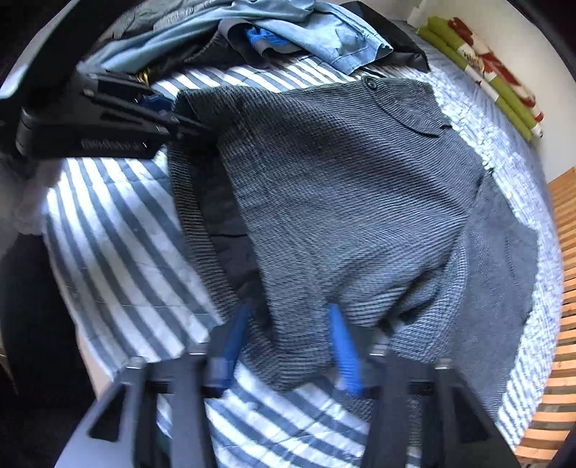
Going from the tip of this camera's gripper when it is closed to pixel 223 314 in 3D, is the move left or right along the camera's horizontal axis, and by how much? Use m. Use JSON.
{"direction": "left", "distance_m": 0.042}

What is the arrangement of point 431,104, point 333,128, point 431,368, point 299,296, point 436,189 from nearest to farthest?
1. point 431,368
2. point 299,296
3. point 333,128
4. point 436,189
5. point 431,104

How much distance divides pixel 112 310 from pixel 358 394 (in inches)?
6.76

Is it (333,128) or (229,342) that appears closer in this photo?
(229,342)

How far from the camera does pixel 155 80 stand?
199mm

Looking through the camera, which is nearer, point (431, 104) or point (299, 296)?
point (299, 296)

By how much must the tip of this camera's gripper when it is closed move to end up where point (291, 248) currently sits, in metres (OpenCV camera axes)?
(0.001, -0.034, 0.016)

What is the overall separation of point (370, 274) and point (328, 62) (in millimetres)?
328

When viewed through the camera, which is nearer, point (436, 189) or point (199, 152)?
point (199, 152)

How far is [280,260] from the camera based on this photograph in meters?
0.140

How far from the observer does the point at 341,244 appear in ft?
0.497

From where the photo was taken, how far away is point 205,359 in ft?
0.229

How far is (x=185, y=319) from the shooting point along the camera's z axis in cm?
13.6

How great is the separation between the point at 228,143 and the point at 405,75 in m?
0.434

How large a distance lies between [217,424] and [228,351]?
0.098m

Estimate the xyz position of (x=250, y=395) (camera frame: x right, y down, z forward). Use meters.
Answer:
(-0.026, 0.102, 0.124)

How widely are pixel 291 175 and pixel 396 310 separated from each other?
4.97 inches

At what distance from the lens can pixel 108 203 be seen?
149 millimetres

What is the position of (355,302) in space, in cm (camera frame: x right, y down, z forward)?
(4.2, 3.6, 13.3)

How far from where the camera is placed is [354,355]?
7.2cm

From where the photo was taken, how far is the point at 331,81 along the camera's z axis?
24.5 cm

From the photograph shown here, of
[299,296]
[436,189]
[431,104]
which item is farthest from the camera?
[431,104]

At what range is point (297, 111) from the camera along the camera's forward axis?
150 millimetres

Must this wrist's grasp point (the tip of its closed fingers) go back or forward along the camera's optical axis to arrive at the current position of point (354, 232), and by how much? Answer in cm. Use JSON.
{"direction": "forward", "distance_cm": 2.8}

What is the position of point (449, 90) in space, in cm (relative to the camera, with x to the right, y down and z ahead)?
(43.6, -42.2, 36.7)

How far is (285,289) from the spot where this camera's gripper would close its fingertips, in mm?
10

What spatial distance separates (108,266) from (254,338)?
130mm
